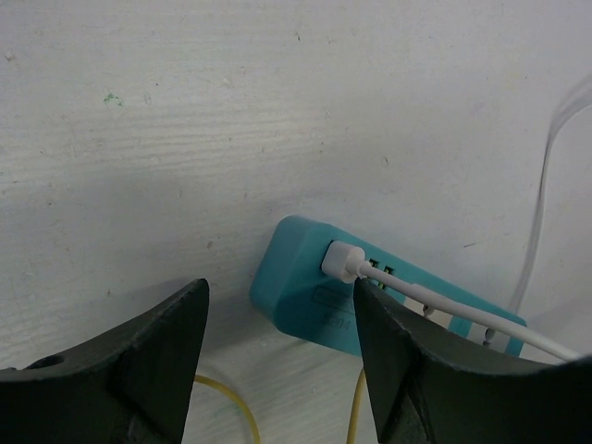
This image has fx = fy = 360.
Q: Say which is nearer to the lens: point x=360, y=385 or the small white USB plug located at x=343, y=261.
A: the small white USB plug located at x=343, y=261
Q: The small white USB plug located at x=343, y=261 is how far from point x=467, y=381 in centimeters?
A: around 8.5 cm
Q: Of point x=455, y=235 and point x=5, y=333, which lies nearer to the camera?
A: point x=5, y=333
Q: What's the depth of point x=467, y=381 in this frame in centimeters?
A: around 5.3 cm
